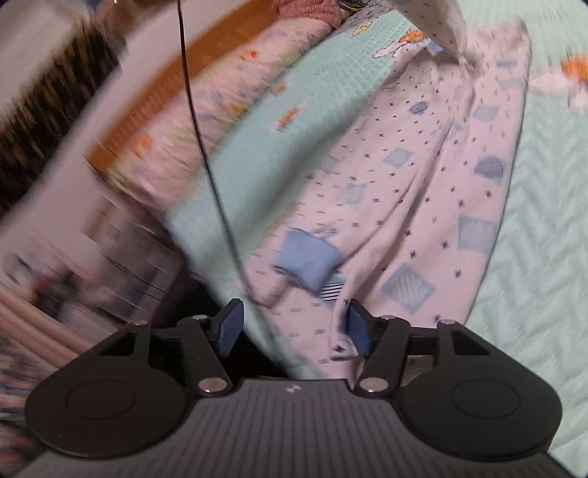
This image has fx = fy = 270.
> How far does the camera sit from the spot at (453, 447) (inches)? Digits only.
1.5
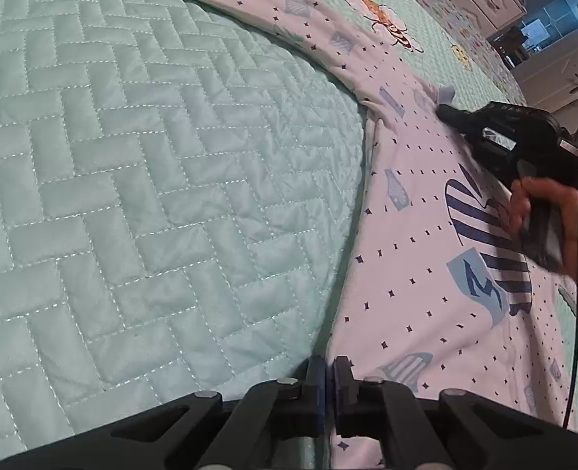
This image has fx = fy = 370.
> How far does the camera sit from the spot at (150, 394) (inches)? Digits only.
4.2
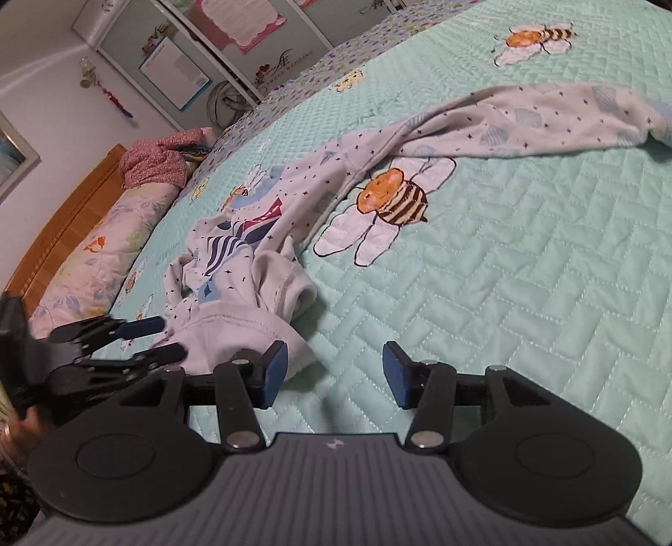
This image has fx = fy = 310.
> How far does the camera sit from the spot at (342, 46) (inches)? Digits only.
45.3
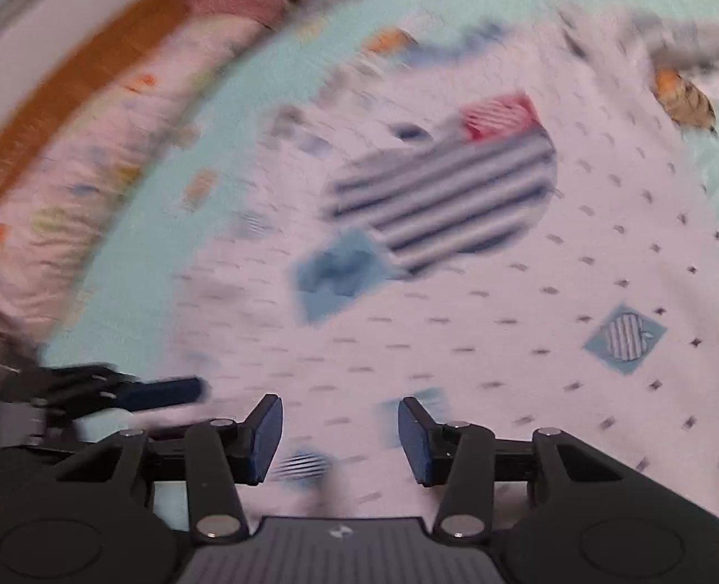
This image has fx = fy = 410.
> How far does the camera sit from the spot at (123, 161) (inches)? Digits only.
34.3
